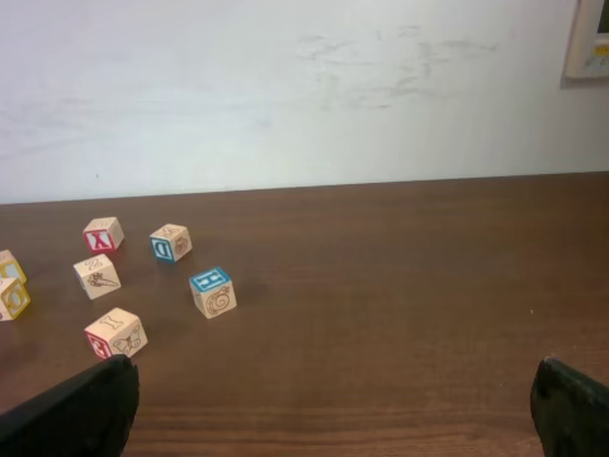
I'm trying to tell which is farther from the camera, the surface at (451,174) or the surface at (93,287).
the surface at (451,174)
farther from camera: the surface at (604,104) or the surface at (438,401)?
the surface at (604,104)
How much depth separates the surface at (60,397) from the surface at (567,128)?
approx. 19.6 inches
Using depth, how far is the surface at (438,401) from the surface at (60,397)?
approx. 10.4 inches
the camera and the surface at (510,72) less than 50 inches apart?
yes
